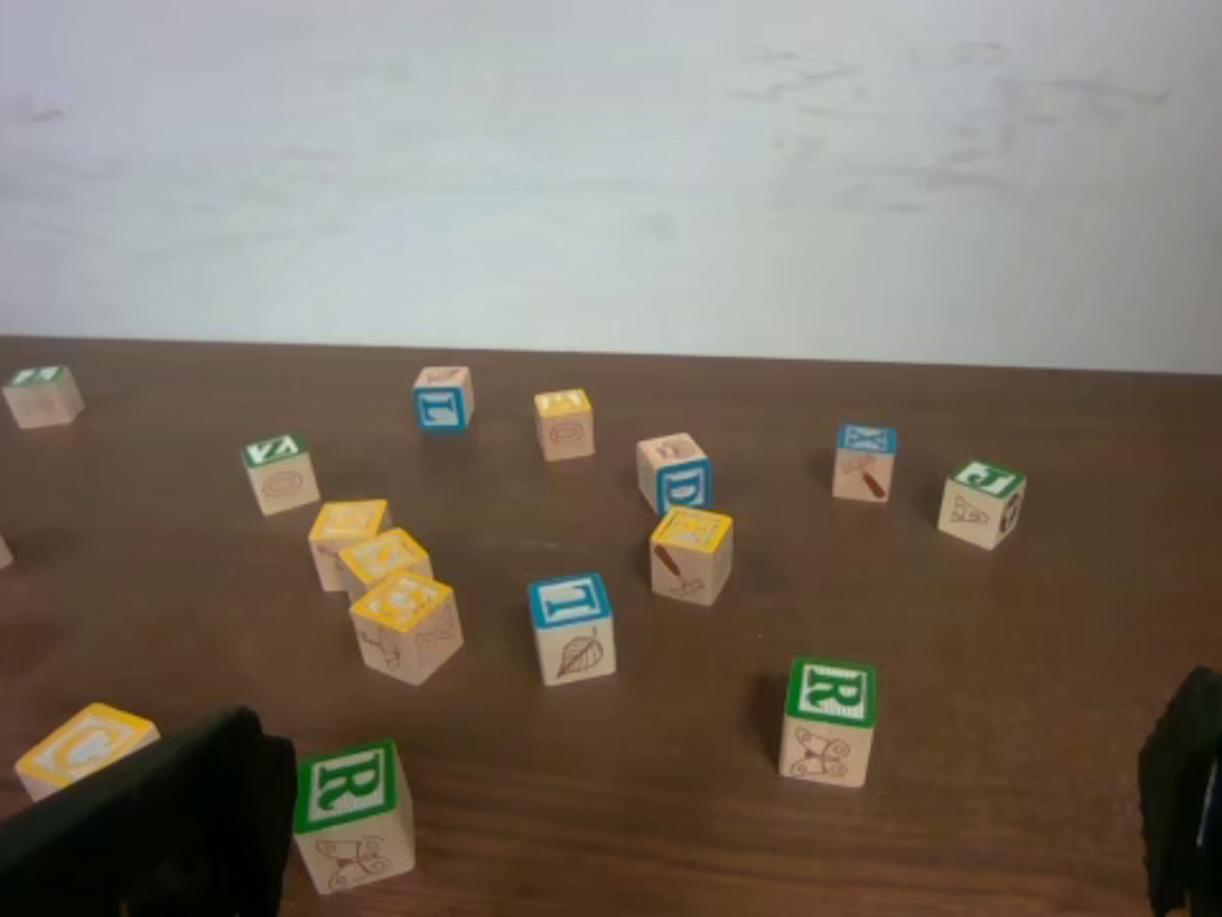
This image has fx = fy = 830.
the small cube at pixel (983, 487) width (real) (cm)	3.5
the block at pixel (826, 747) overall length (cm)	4.3
farther item, the small cube at pixel (983, 487) vs the block at pixel (826, 747)	small cube
the block at pixel (826, 747) width across (cm)	3.1
